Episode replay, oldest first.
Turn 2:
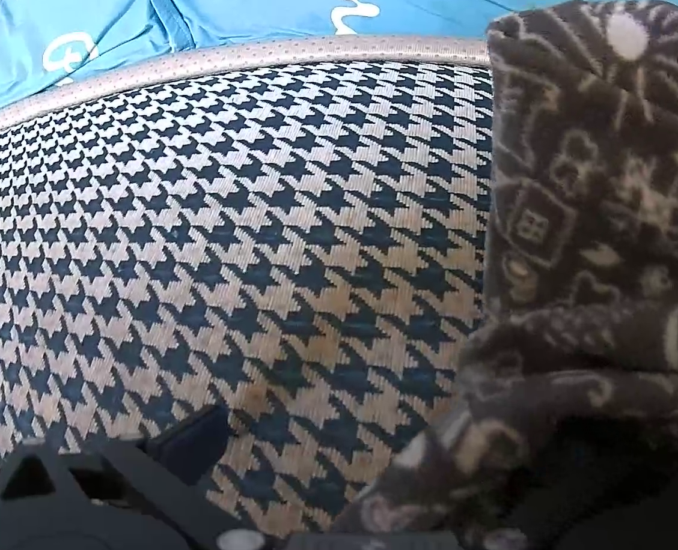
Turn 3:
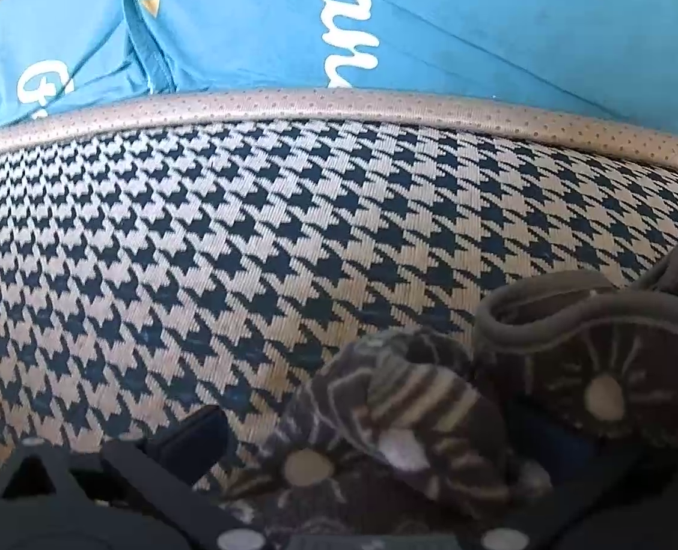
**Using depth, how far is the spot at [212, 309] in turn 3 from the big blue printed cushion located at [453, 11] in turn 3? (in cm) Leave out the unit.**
23.9

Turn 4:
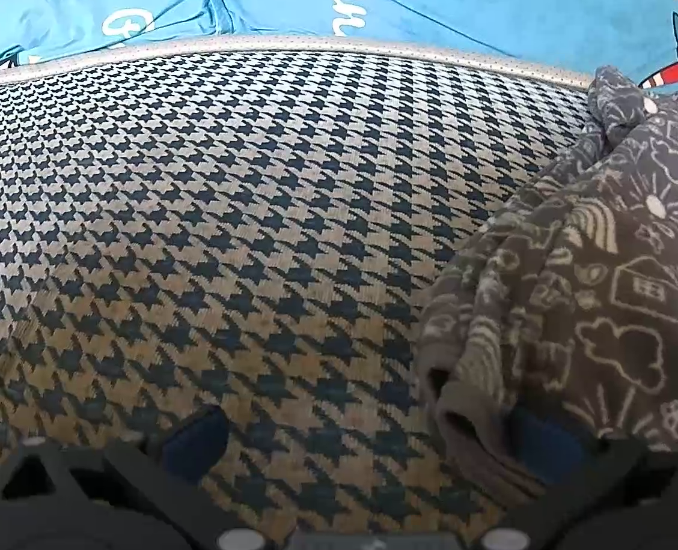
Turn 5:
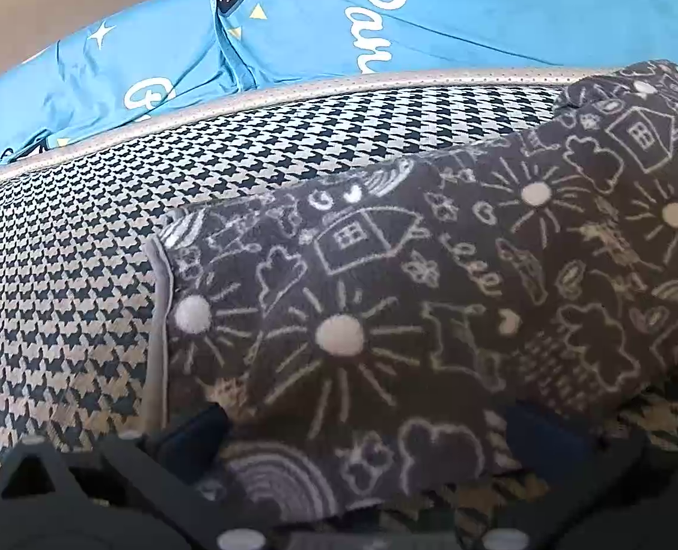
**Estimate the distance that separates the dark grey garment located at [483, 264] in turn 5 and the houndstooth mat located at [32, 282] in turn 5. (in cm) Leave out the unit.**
33.8

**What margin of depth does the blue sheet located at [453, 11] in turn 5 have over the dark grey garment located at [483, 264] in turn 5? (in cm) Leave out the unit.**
23.1

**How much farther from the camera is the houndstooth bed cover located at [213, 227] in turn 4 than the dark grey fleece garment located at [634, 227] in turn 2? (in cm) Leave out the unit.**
16.4

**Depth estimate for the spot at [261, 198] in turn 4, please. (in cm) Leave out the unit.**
26.8

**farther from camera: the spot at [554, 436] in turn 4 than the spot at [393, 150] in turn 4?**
nope

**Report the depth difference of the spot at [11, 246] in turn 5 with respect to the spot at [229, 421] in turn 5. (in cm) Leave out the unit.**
24.0

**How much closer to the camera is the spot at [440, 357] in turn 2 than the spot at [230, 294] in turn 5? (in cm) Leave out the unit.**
3.0

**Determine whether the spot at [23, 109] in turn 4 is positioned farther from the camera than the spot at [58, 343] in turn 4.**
yep

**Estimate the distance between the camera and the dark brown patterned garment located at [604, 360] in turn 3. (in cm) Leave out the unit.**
9.1

